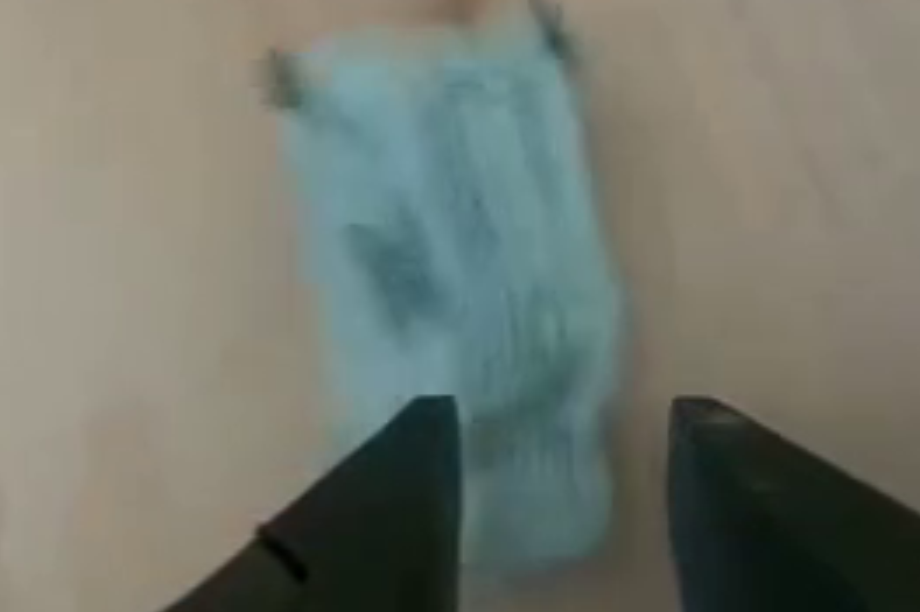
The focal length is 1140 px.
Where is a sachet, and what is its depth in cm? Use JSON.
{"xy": [453, 278], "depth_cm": 12.0}
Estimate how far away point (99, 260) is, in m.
0.138
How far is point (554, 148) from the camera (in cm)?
11.9
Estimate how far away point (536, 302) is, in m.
0.116
